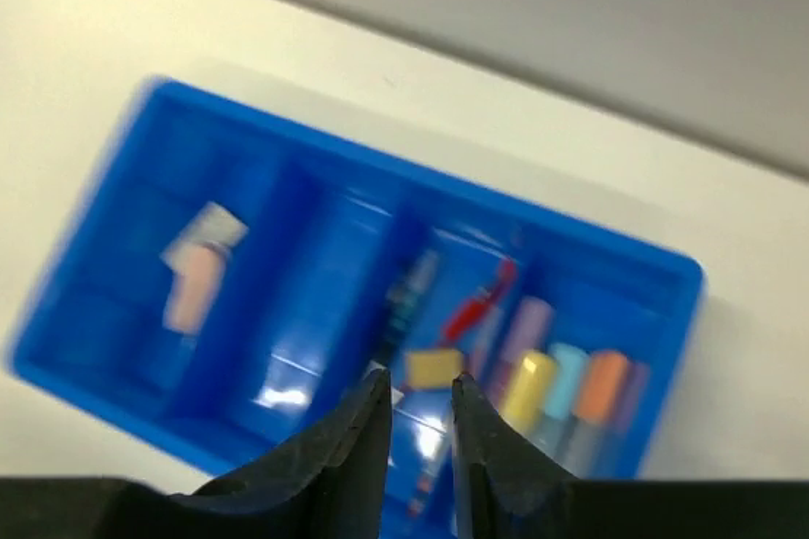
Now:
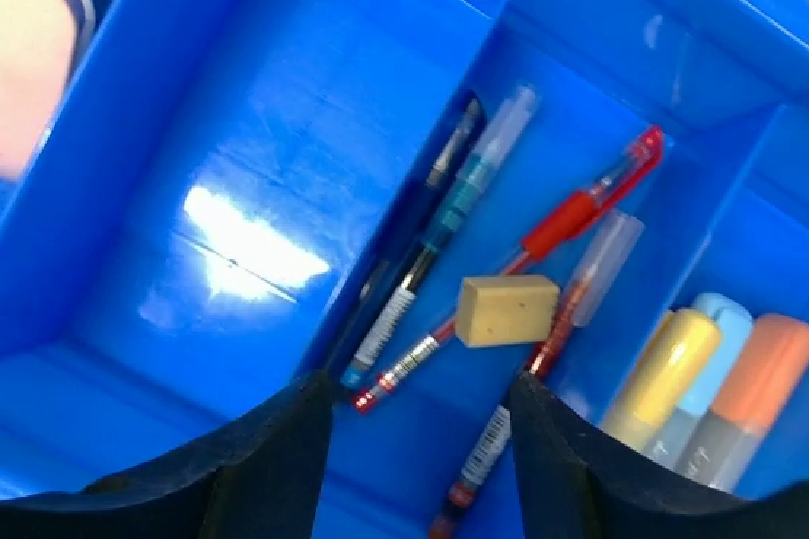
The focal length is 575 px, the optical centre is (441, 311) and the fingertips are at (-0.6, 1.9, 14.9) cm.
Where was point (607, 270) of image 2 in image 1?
[489, 338]
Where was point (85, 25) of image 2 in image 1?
[229, 263]
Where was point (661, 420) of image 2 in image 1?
[534, 424]
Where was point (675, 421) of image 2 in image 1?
[546, 424]
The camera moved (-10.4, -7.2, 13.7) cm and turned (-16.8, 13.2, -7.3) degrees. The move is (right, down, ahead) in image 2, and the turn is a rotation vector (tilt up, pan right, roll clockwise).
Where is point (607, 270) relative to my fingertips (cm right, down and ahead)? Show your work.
Match in image 1: (489, 338)
Lens distortion: small
Corrected for the turn = (489, 338) rotated by (16.8, -13.2, 7.3) degrees = (362, 163)
Disparity in x = 362 − 607 = -245 px
Pixels from centre = 362 − 441 = -79 px
Depth = (focal length × move right − pixels from centre × move ahead) / disparity = (575 × (-10.4) − (-79) × 13.7) / (-245) = (-5980 − (-1082.3)) / (-245) = -4897.7 / (-245) = 20.0 cm
Right of the camera = (x − centre x) × depth / focal length = (607 − 441) × 20.0 / 575 = 5.8 cm
Down from the camera = (y − centre y) × depth / focal length = (270 − 311) × 20.0 / 575 = -1.4 cm
From the fingertips = (right, down, depth) − fingertips = (5.8, -1.4, 20.0) − (-0.6, 1.9, 14.9) = (6.4, -3.3, 5.1) cm
If I closed now, would that point be between the fingertips? no
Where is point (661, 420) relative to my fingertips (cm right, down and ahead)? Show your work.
Match in image 1: (534, 424)
Lens distortion: small
Corrected for the turn = (534, 424) rotated by (16.8, -13.2, 7.3) degrees = (396, 255)
Disparity in x = 396 − 661 = -265 px
Pixels from centre = 396 − 441 = -45 px
Depth = (focal length × move right − pixels from centre × move ahead) / disparity = (575 × (-10.4) − (-45) × 13.7) / (-265) = (-5980 − (-616.5)) / (-265) = -5363.5 / (-265) = 20.2 cm
Right of the camera = (x − centre x) × depth / focal length = (661 − 441) × 20.2 / 575 = 7.7 cm
Down from the camera = (y − centre y) × depth / focal length = (420 − 311) × 20.2 / 575 = 3.8 cm
From the fingertips = (right, down, depth) − fingertips = (7.7, 3.8, 20.2) − (-0.6, 1.9, 14.9) = (8.3, 1.9, 5.3) cm
If I closed now, would that point be between the fingertips? no
